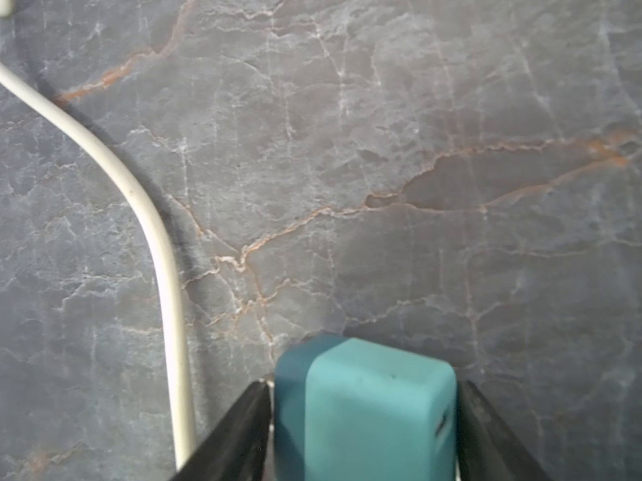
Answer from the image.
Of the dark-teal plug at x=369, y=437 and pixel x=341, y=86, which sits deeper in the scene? Of the two, the dark-teal plug at x=369, y=437 and pixel x=341, y=86, the farther is pixel x=341, y=86.
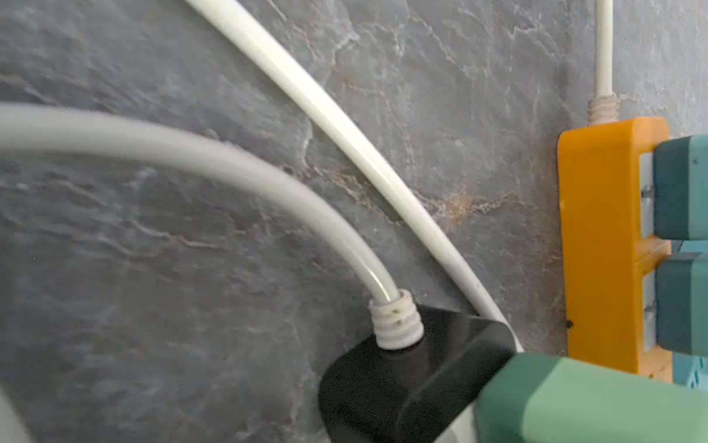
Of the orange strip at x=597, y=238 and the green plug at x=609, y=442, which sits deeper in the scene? Of the two, the orange strip at x=597, y=238 and the green plug at x=609, y=442, the farther is the orange strip.
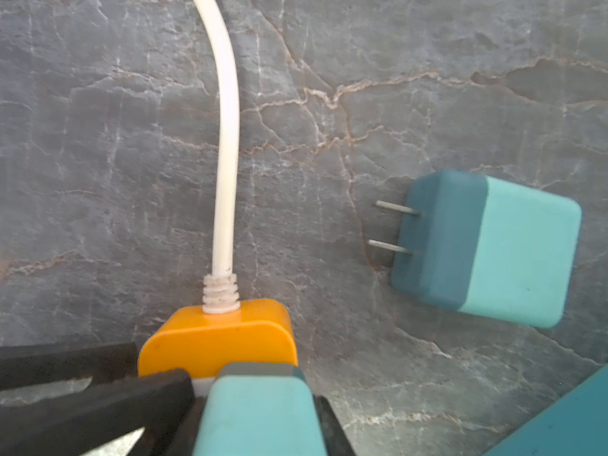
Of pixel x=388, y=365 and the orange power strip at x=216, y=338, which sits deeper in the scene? Of the two, pixel x=388, y=365 and the orange power strip at x=216, y=338, the farther is pixel x=388, y=365.
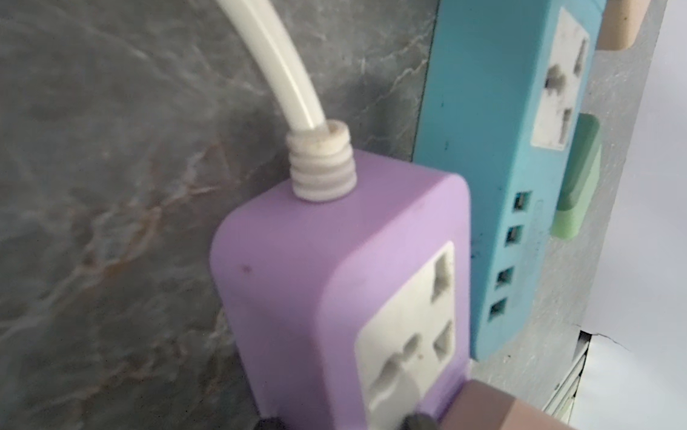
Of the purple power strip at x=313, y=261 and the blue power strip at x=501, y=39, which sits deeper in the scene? Of the two, the purple power strip at x=313, y=261 and the blue power strip at x=501, y=39, the farther is the blue power strip.
